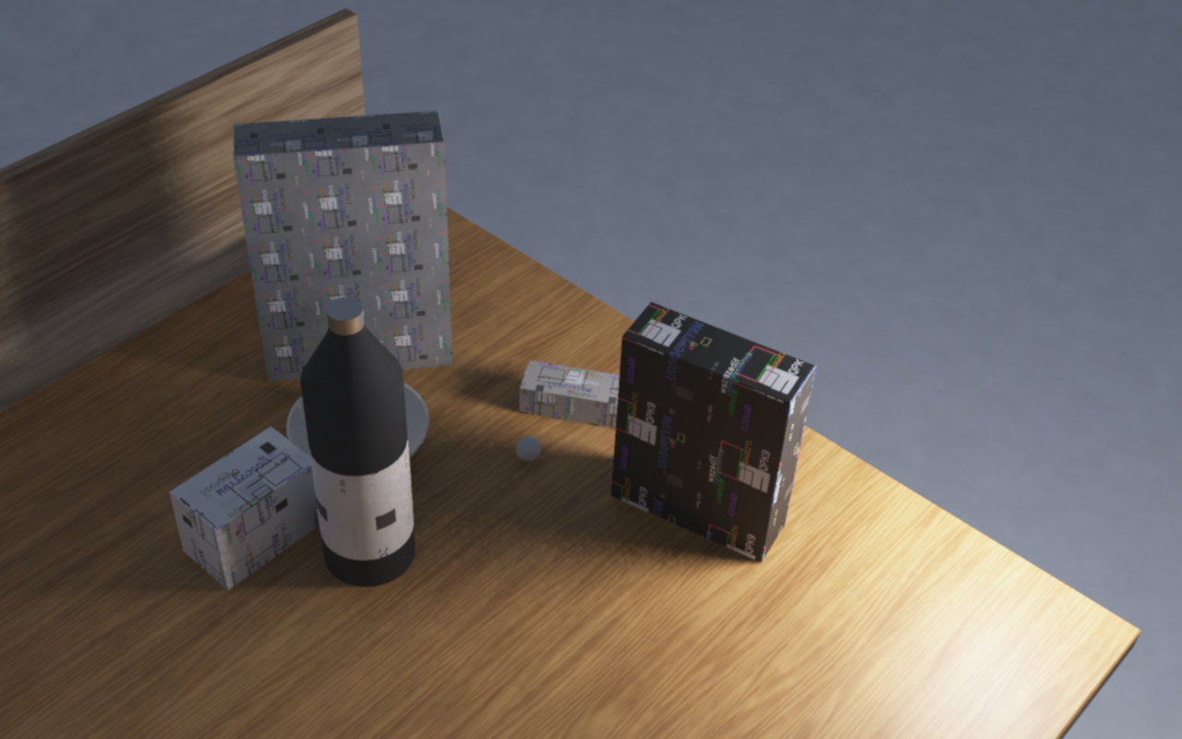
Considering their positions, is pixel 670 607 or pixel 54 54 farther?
pixel 54 54

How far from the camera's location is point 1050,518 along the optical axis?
2402mm

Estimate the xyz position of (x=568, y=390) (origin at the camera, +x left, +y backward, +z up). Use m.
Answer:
(0.024, -1.539, -0.022)

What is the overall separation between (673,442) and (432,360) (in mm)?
343

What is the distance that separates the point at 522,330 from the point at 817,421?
1.011 m

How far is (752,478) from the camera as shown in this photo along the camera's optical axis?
4.464 feet

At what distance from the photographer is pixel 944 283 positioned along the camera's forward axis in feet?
9.304

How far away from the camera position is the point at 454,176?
3.028 meters

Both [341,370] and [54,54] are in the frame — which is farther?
[54,54]

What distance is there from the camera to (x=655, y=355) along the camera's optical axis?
1.327 m

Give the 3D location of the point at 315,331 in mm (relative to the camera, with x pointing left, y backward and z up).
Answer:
(291, -1546, 40)

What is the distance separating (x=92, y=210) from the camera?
5.279 feet

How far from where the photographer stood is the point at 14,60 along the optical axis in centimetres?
328.6

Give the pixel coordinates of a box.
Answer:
(347, 233)

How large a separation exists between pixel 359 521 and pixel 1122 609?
4.665ft

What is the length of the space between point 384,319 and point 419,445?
160 mm

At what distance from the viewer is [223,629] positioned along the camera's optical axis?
4.418ft

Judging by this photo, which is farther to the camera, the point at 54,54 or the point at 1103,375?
the point at 54,54
